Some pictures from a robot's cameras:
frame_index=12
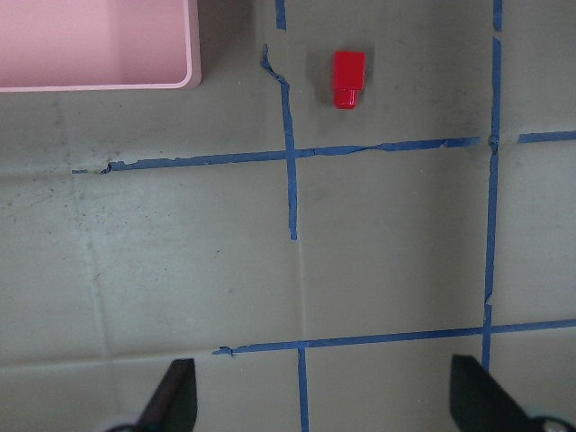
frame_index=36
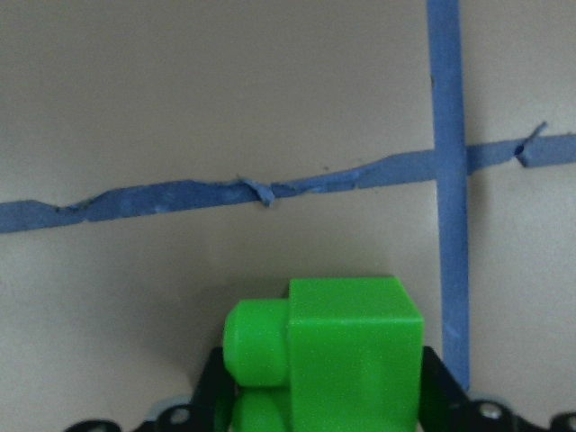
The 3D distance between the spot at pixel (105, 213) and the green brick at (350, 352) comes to 4 inches.
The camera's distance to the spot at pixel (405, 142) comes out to 5 inches.
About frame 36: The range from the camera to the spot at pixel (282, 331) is 5 inches.
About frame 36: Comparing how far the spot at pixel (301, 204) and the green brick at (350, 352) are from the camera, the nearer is the green brick at (350, 352).
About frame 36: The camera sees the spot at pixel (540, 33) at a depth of 5 inches.
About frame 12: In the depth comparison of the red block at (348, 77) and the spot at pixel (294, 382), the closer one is the red block at (348, 77).
